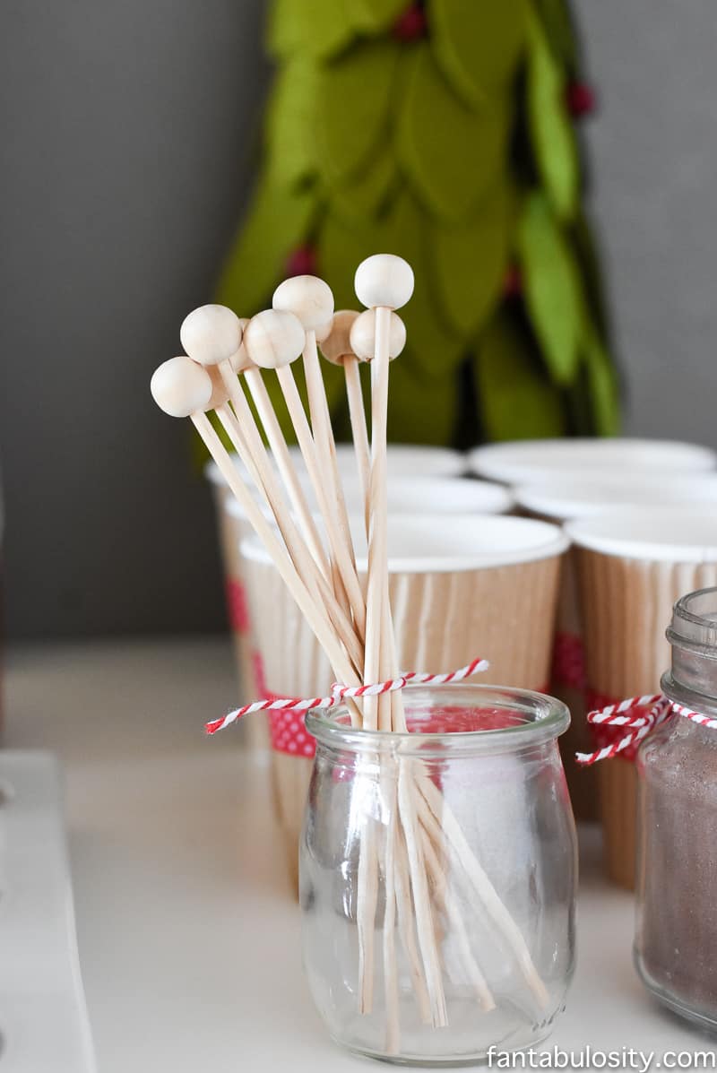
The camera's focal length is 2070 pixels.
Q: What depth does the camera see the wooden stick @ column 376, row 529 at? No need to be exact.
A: Somewhere near 0.50 meters.
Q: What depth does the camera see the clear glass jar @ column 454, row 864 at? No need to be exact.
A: Somewhere near 0.49 meters.
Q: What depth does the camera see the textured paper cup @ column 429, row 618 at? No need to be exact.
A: Somewhere near 0.58 meters.
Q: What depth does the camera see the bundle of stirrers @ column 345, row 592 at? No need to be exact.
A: Somewhere near 0.51 meters.
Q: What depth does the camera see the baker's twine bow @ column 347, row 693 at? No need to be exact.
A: Somewhere near 0.50 meters.
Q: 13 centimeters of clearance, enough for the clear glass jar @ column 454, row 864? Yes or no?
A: yes
